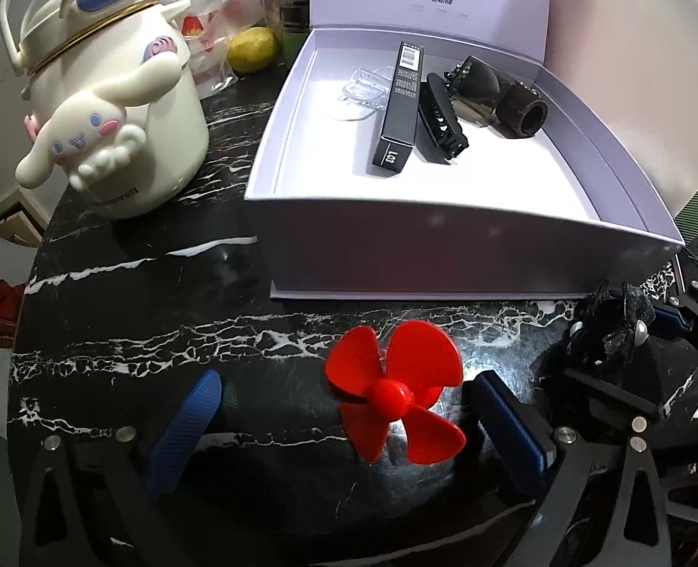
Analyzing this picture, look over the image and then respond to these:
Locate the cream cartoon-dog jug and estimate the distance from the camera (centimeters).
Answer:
(114, 98), 7.6 centimeters

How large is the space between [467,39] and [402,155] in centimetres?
17.2

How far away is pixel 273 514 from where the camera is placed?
0.087 metres

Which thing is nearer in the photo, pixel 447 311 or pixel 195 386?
pixel 195 386

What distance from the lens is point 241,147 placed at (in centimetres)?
18.7

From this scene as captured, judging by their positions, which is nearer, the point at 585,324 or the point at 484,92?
the point at 585,324

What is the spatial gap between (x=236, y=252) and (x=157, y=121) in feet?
0.266

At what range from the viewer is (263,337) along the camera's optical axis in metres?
0.122

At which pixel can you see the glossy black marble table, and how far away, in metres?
(114,343), 0.116 metres

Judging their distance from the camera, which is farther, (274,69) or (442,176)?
(274,69)

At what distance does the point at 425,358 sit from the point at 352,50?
10.14 inches

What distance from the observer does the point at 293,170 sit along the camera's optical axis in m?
0.158

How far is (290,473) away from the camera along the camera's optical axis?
0.314ft

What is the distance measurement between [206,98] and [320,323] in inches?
10.33

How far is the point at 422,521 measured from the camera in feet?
0.283

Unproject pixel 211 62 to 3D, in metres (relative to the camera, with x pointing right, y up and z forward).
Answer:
(-0.133, 0.217, 0.215)

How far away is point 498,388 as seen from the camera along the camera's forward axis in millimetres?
93

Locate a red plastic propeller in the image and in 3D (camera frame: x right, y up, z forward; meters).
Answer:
[397,393], at (0.014, -0.032, 0.085)

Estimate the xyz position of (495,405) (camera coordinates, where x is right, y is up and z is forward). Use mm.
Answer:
(50, -42, 89)

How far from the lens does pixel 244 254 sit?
14.3cm

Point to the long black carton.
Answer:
[402,107]
